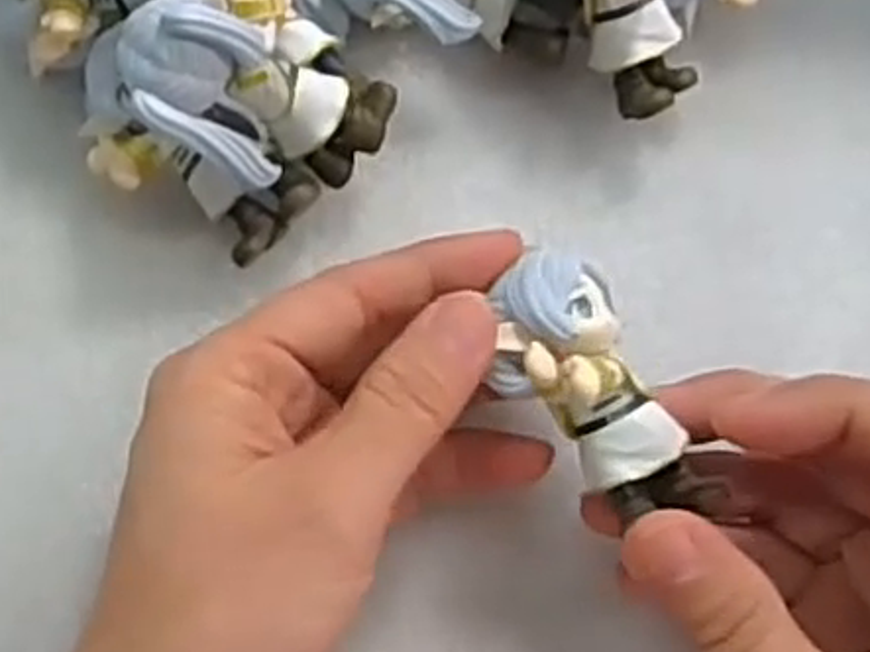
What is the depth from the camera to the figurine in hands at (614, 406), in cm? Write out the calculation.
Edges: (539, 248), (694, 514)
Physical span across the line of sight ≈ 6.2 cm
Span in pixels = √((694 − 539)² + (514 − 248)²) = 308 px
Focal length ≈ 1300 px
Distance = focal length × physical span ÷ span in pixels = 1300 × 6.2 ÷ 308 = 26.2 cm
